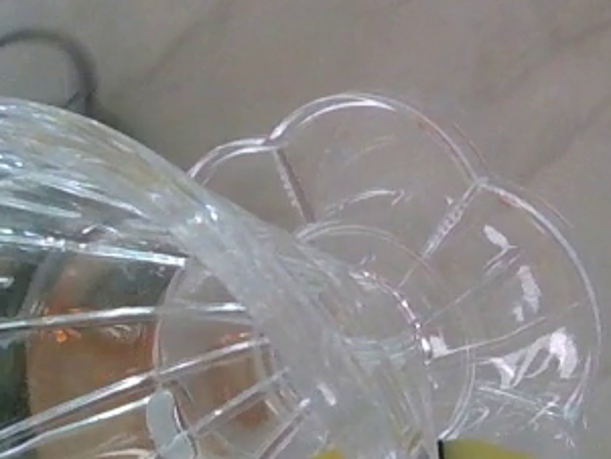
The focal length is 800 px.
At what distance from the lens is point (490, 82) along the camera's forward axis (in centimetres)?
30.5

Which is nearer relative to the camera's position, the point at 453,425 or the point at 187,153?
the point at 453,425

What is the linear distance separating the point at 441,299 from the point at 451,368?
0.085 feet

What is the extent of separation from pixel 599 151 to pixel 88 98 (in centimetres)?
27.5

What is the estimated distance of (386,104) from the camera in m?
0.332

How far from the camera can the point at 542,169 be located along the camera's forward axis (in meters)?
0.292

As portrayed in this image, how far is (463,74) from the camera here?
312mm

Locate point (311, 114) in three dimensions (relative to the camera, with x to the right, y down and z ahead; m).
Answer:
(0.003, -0.051, 0.354)

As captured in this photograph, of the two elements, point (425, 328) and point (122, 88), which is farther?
point (122, 88)

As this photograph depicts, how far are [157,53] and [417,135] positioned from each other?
157mm

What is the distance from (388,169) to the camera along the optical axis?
0.325 meters

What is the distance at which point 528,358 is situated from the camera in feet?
0.940

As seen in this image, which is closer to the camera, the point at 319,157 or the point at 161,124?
the point at 319,157

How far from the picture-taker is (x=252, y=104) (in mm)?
374

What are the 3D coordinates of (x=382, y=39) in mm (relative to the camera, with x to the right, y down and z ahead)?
(33, -81, 335)

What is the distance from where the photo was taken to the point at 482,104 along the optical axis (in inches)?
12.08

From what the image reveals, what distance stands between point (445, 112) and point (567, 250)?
2.95 inches

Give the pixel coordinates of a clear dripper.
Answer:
(76, 301)
